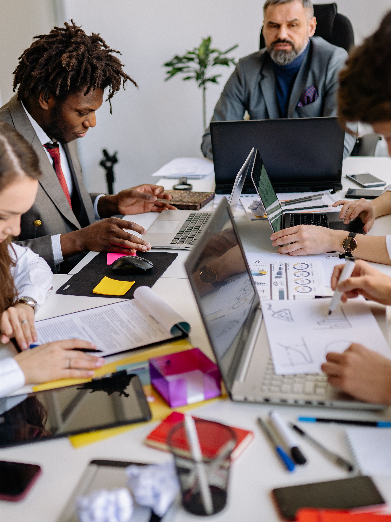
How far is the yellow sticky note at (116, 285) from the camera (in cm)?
146.2
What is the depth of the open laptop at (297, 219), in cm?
180.2
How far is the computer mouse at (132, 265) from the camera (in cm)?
153.1
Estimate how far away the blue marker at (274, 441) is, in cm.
85.3
